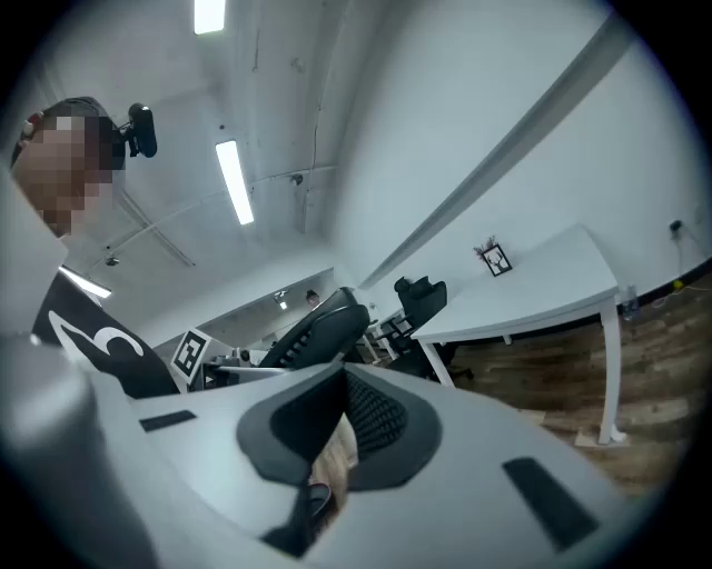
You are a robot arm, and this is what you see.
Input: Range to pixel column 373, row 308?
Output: 3.09 m
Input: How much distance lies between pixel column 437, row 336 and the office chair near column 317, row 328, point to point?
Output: 0.78 m
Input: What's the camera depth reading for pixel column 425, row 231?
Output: 1.59 m
